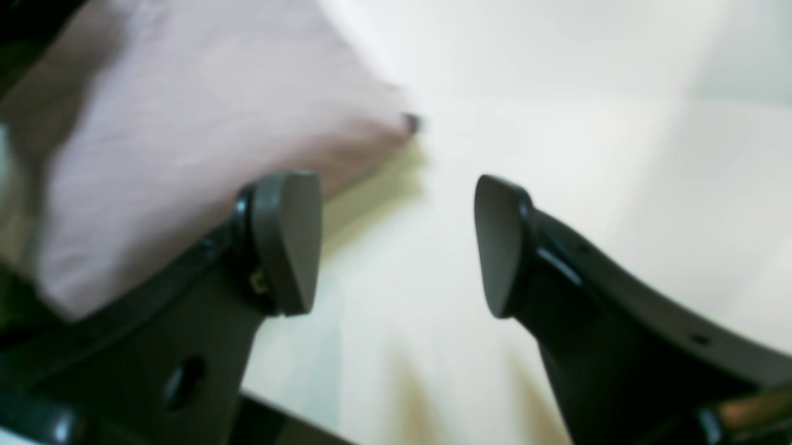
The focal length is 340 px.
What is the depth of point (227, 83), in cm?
21.0
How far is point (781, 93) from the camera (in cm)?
22.6
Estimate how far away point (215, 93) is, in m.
0.209
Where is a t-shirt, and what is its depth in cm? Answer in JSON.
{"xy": [185, 154], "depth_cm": 20.1}
